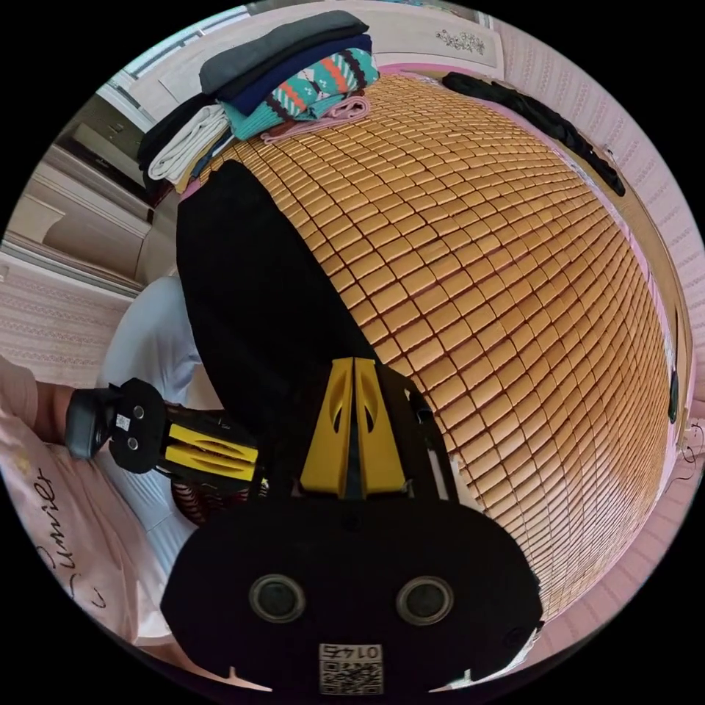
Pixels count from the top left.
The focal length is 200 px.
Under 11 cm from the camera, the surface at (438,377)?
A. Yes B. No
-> B. No
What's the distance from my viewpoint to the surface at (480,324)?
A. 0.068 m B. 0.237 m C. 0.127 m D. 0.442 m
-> B. 0.237 m
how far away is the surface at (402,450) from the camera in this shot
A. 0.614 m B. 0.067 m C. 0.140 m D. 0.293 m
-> B. 0.067 m
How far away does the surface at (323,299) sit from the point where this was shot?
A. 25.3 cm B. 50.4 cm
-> A. 25.3 cm
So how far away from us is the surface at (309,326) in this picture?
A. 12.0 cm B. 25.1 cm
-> B. 25.1 cm
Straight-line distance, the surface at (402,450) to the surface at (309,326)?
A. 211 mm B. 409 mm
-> A. 211 mm
